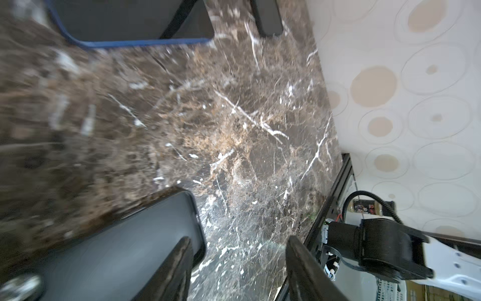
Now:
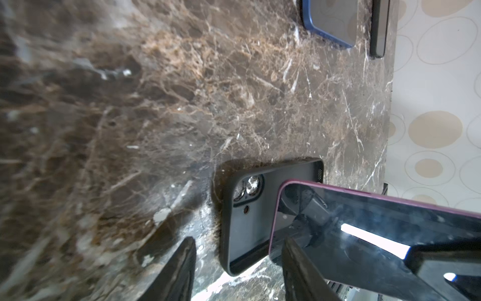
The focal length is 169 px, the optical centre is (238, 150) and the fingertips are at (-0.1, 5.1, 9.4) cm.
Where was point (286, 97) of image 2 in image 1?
[71, 146]
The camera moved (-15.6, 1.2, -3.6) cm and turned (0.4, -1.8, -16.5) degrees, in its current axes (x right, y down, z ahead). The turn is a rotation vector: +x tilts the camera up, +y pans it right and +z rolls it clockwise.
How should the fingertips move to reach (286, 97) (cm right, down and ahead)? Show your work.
Match in image 1: (71, 146)
Lens distortion: small
Corrected for the turn = (71, 146) rotated by (-0.4, 1.8, 16.5) degrees = (89, 102)
Parallax in x = 89 - 286 = -197 px
Pixels from centre = 89 - 238 = -149 px
Depth = (focal length * move right - pixels from centre * move ahead) / parallax = (169 * (-15.6) - (-149) * (-3.6)) / (-197) = (-2636.4 - 536.4) / (-197) = -3172.8 / (-197) = 16.1 cm
Right of the camera ≈ 4.6 cm
Down from the camera ≈ -4.7 cm
From the fingertips = (right, down, depth) - fingertips = (4.6, -4.7, 16.1) - (-0.1, 5.1, 9.4) = (4.7, -9.8, 6.7) cm
Between the fingers? no
